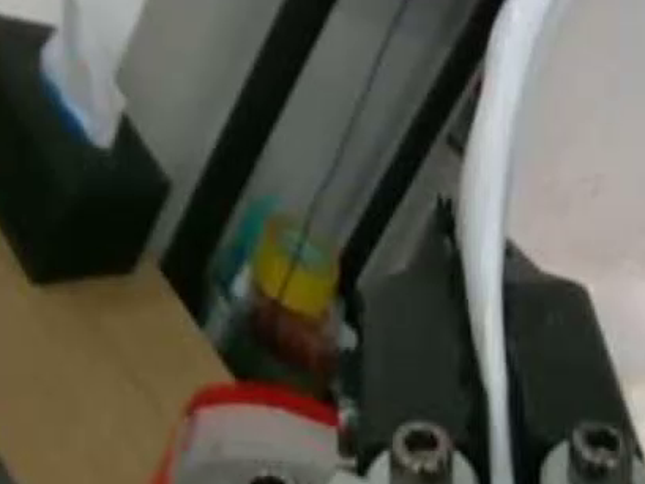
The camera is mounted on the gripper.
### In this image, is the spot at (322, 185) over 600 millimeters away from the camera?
Yes.

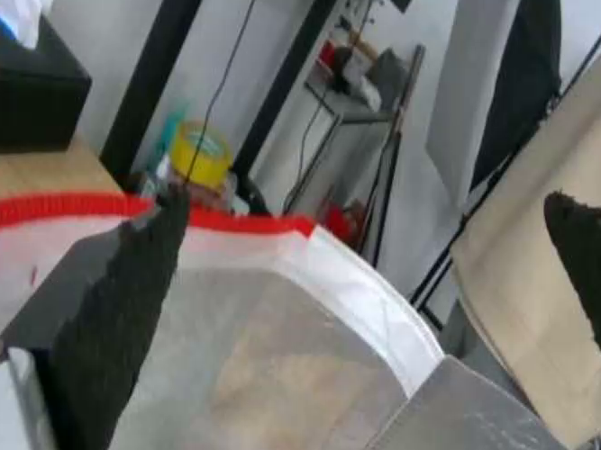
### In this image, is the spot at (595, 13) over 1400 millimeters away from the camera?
Yes.

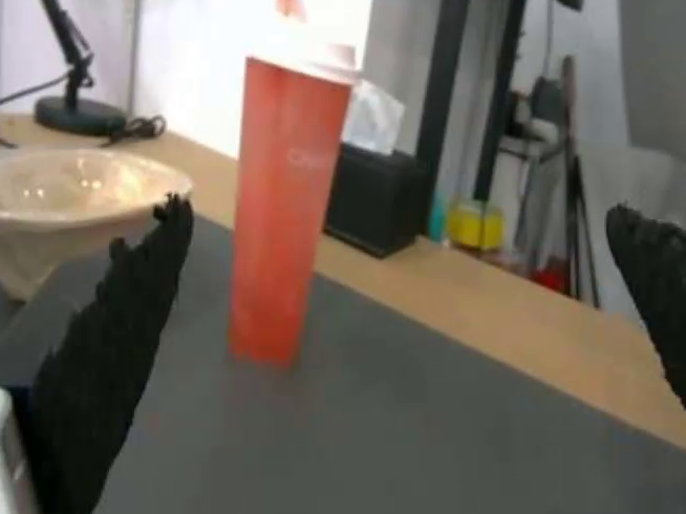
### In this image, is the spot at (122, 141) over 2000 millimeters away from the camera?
No.

